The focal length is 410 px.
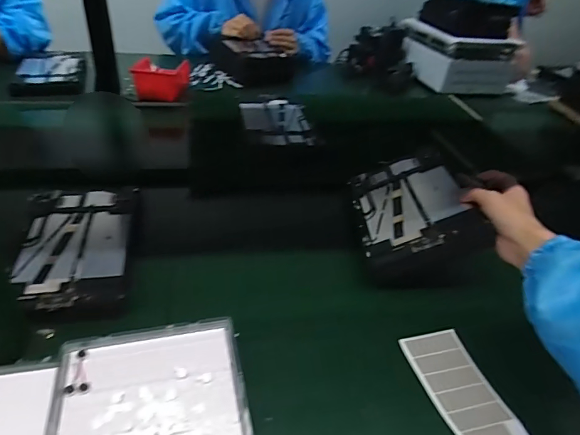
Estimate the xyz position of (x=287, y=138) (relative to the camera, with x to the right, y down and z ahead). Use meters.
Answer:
(-0.007, -0.154, 0.795)

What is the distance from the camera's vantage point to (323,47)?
4.769ft

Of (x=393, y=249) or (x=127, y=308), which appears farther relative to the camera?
(x=393, y=249)

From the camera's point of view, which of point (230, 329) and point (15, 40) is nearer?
point (230, 329)

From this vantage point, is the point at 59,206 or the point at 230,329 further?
the point at 59,206

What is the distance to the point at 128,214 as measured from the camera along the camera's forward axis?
22.87 inches

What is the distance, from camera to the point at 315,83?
1.277m

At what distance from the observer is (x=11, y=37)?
1.052 metres

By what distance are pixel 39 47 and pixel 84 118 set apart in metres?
0.368

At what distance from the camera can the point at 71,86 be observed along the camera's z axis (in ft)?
3.167

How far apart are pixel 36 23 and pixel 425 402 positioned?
134.0 cm

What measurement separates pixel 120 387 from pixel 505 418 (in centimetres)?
38.0

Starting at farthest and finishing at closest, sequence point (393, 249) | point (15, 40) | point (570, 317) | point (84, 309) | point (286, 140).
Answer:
1. point (15, 40)
2. point (286, 140)
3. point (393, 249)
4. point (84, 309)
5. point (570, 317)

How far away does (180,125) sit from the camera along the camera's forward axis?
965 mm

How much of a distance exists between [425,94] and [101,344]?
1.068m

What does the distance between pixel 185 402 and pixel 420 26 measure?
127.4cm

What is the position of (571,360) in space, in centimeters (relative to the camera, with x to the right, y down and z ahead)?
(24.0, 12.2, 36.9)

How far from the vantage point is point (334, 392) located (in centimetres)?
42.2

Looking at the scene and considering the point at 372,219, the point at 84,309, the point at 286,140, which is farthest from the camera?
the point at 286,140

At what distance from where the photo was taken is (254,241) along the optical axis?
2.387 ft

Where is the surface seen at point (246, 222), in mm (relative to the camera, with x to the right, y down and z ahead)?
(-80, 10, 738)

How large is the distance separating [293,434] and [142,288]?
0.817ft

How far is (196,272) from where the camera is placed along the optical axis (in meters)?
0.538
